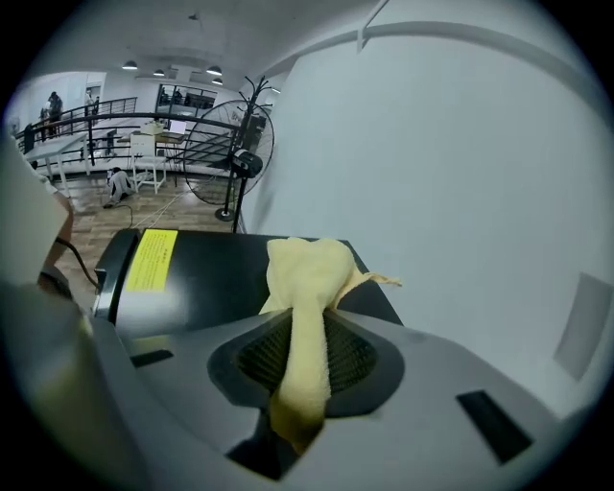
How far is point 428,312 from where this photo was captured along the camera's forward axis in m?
0.341

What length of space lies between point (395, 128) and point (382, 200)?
28.5cm

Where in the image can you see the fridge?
(211, 279)

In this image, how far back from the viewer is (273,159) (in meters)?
1.195

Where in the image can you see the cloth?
[308, 287]

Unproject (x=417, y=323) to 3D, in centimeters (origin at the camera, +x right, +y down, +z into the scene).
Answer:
(34.7, 26.4, 35.8)

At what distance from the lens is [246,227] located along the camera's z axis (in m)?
1.757

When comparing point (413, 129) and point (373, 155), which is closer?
point (413, 129)

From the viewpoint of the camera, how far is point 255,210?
1481mm

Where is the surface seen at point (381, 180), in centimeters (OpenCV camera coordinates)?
(26.6, -21.9, 47.6)

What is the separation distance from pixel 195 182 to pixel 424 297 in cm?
308.3

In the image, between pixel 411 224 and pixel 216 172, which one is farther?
pixel 216 172

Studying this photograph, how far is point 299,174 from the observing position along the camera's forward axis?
874 mm

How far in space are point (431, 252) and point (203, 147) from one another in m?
3.654

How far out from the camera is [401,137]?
398 mm

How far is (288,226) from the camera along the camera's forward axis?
0.957 meters

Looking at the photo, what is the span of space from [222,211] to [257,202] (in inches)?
35.22

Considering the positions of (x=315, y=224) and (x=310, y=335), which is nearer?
(x=310, y=335)

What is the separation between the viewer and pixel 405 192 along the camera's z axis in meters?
0.413
